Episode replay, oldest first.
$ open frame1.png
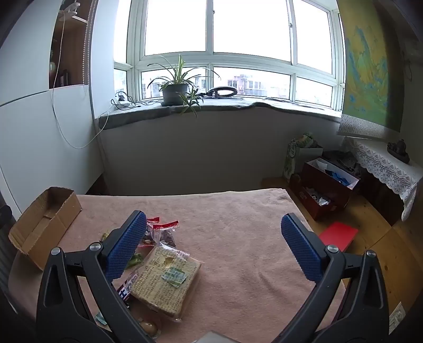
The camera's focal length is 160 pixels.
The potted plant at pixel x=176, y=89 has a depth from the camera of 75.1 cm.
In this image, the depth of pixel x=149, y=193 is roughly 93.1 cm.
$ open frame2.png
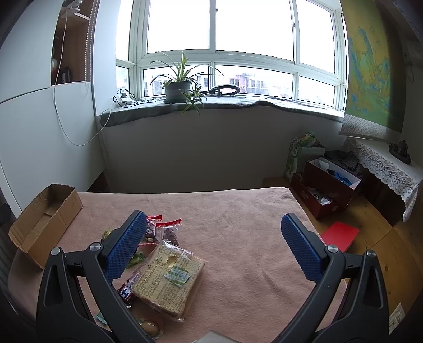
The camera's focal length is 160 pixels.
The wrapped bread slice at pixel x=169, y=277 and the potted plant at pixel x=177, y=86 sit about 79.9 cm from each other.
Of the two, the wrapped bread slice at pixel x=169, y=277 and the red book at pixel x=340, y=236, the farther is the red book.
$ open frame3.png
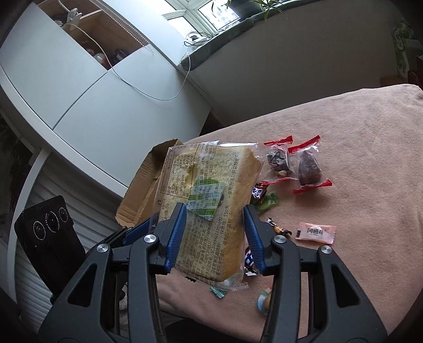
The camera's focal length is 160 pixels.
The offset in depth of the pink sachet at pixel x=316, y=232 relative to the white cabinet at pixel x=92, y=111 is -26.3 cm.
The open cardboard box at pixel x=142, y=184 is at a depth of 48.7 cm.
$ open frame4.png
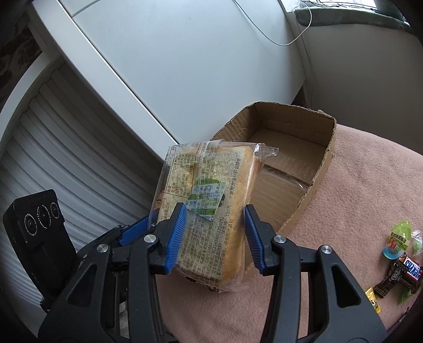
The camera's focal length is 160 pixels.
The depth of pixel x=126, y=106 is 19.9 cm.
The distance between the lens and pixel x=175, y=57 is 22.4 cm.
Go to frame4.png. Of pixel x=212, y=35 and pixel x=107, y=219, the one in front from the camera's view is pixel x=212, y=35.
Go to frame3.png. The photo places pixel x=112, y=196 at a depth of 55.0 cm.
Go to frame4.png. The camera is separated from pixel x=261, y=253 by 6.6 cm.
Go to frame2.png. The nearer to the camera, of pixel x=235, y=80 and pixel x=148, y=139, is pixel x=148, y=139.
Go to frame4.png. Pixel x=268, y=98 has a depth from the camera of 42.1 cm.
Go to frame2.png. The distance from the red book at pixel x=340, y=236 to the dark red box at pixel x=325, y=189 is 24.9 cm.
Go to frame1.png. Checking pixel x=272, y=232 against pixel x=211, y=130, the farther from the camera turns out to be pixel x=211, y=130.
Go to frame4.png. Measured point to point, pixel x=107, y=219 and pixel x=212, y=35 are 50.6 cm apart.
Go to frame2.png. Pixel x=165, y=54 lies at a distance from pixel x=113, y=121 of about 92.1 cm.
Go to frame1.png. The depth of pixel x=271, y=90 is 148.2 cm.
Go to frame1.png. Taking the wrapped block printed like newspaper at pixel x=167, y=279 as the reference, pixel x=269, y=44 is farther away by 105.7 cm.
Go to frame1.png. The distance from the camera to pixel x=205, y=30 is 113.4 cm.
